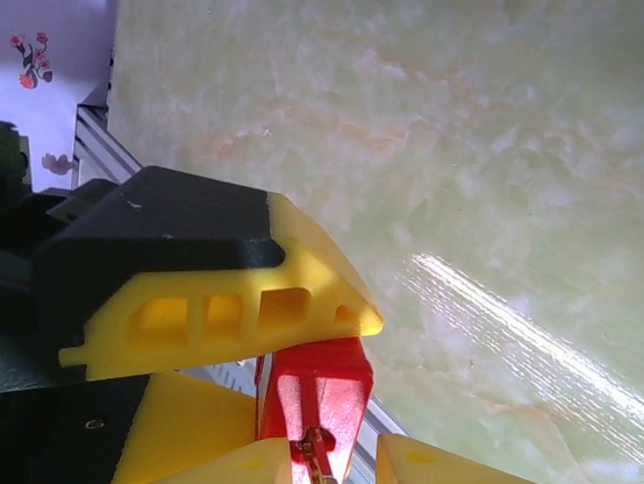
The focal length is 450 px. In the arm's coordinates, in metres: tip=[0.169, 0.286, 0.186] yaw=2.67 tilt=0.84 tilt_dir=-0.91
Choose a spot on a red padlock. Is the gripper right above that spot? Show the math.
Red padlock: at (313, 384)
Going straight down, the gripper lands at: (338, 455)
Offset right in the picture ≈ -0.001 m
Offset up in the picture ≈ 0.016 m
Picture right, in the arm's axes = (cos(yaw), sin(yaw)) = (cos(2.67), sin(2.67)) = (-0.891, 0.454)
Picture up, in the arm's axes = (-sin(yaw), cos(yaw)) = (-0.454, -0.891)
Move = offset right × picture right + offset up × picture up = -0.001 × (-0.891, 0.454) + 0.016 × (-0.454, -0.891) = (-0.006, -0.015) m
Target = tip + move = (0.169, 0.286) + (-0.006, -0.015) = (0.163, 0.271) m
Length of the move = √((-0.006)² + (-0.015)²) = 0.016 m
Lined up (within 0.02 m)? 0.016 < 0.02, so yes
